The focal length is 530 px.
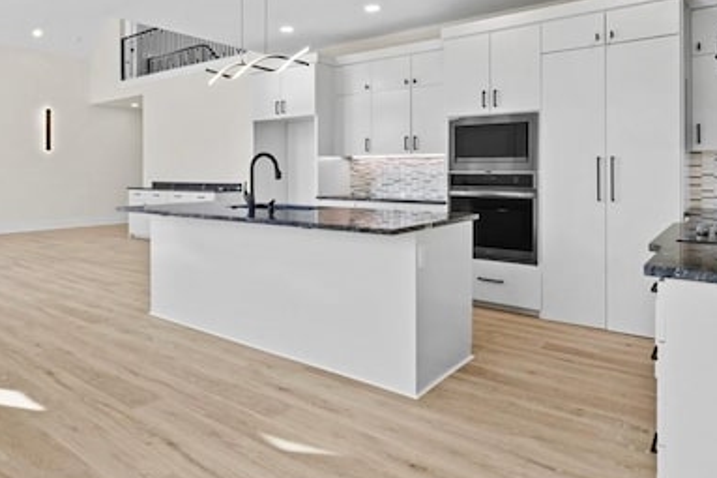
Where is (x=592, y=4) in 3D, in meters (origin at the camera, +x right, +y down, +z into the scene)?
(1.76, -1.79, 4.11)

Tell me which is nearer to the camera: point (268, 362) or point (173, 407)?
point (173, 407)

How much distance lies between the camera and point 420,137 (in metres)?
5.36

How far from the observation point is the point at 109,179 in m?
10.8

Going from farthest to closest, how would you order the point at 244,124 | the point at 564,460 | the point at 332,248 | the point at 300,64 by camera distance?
the point at 244,124, the point at 300,64, the point at 332,248, the point at 564,460

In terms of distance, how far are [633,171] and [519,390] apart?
6.64ft

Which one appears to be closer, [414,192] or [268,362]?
[268,362]

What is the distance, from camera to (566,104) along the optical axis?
4325mm

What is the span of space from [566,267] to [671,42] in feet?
5.85

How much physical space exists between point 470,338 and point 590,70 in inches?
89.6

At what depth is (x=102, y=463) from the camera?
7.07 feet

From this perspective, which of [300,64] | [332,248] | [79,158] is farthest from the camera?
[79,158]

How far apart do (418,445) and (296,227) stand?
137cm

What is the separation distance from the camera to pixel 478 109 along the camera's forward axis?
470 cm

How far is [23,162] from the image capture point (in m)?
9.26

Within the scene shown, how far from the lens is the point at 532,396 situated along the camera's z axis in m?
3.03

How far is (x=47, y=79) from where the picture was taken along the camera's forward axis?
31.1ft

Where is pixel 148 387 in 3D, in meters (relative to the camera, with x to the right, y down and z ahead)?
(-1.16, 0.80, 2.92)

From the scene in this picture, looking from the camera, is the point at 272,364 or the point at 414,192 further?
the point at 414,192

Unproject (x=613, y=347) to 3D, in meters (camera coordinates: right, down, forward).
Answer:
(1.67, 0.70, 3.91)

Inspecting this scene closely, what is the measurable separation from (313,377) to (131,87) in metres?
8.31

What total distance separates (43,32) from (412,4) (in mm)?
7514

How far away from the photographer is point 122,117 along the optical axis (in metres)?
11.0
